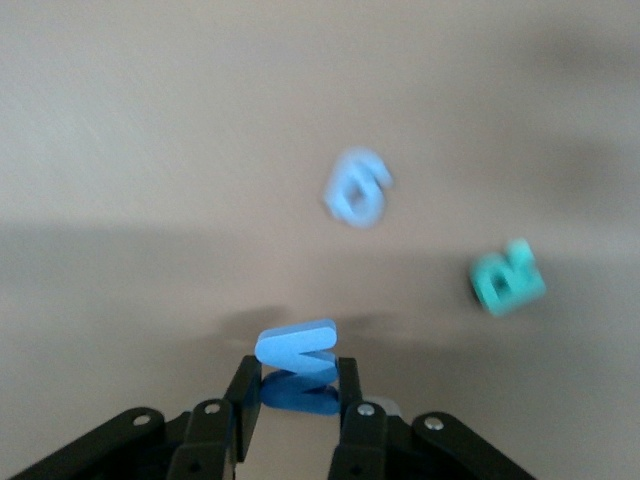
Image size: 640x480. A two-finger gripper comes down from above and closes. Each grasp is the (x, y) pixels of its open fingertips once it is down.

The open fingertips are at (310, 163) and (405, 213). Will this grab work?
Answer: Yes

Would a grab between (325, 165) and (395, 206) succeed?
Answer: Yes

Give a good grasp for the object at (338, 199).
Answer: [[314, 172], [399, 205]]

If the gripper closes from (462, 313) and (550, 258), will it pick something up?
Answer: Yes

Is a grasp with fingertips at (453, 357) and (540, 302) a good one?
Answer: No

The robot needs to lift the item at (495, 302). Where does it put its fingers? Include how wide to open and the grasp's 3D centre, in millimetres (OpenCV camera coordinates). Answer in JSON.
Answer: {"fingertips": [[453, 300], [553, 261]], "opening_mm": 59, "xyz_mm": [98, 20, 209]}

